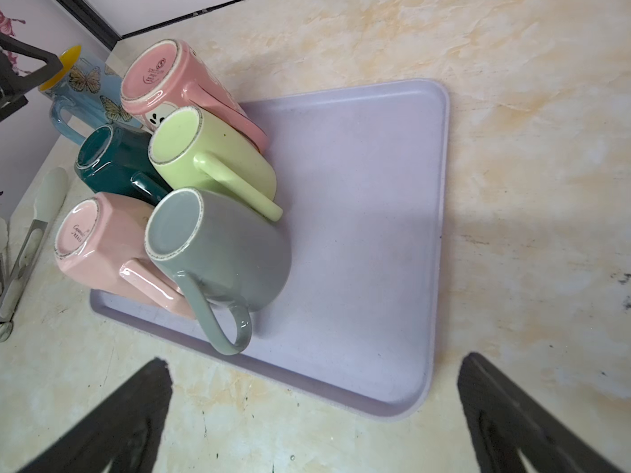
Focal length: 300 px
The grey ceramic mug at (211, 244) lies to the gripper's left.
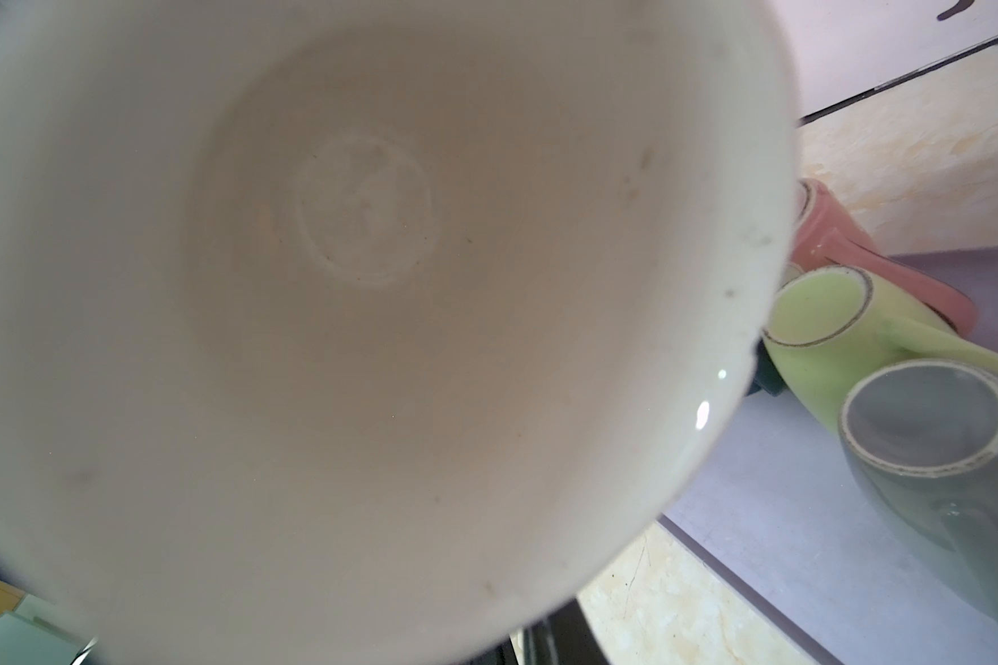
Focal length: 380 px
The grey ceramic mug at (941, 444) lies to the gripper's right.
